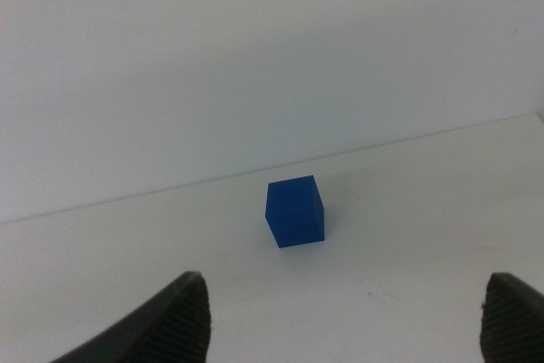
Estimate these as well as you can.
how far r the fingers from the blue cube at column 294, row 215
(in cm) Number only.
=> 34.4
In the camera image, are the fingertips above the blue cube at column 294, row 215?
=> no
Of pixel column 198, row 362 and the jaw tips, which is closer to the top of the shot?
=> the jaw tips
